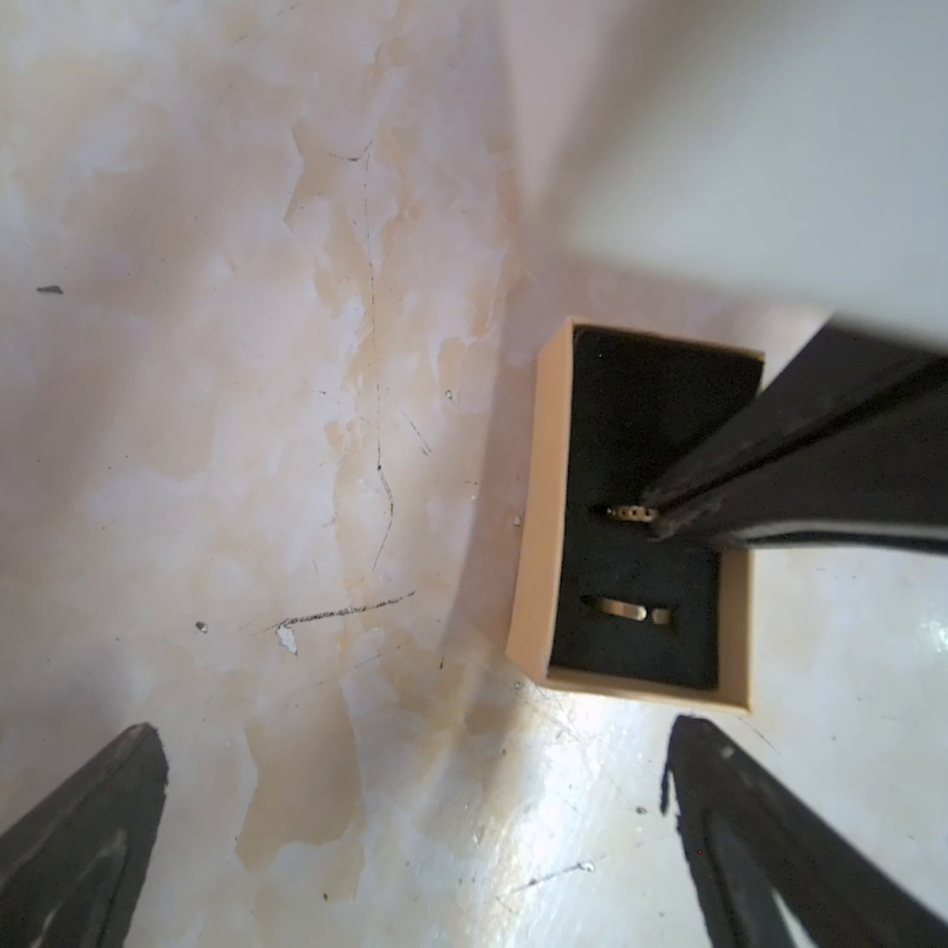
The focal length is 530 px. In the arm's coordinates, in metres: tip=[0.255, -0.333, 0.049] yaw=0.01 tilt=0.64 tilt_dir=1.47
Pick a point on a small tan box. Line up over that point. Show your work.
Small tan box: pixel (539, 526)
Spot straight below the gripper: (401, 695)
Gap right in the picture ≈ 0.033 m
Gap up in the picture ≈ 0.039 m
Picture right, in the arm's axes = (cos(yaw), sin(yaw)) = (cos(0.01), sin(0.01)) = (1.000, 0.010)
Picture up, in the arm's axes = (-sin(yaw), cos(yaw)) = (-0.010, 1.000)
Move = gap right × picture right + gap up × picture up = 0.033 × (1.000, 0.010) + 0.039 × (-0.010, 1.000) = (0.033, 0.039) m
New position = tip + move = (0.255, -0.333) + (0.033, 0.039) = (0.288, -0.294) m
Distance to move = √(0.033² + 0.039²) = 0.051 m
Lined up to begin with (within 0.02 m)? 0.051 ≥ 0.02, so no
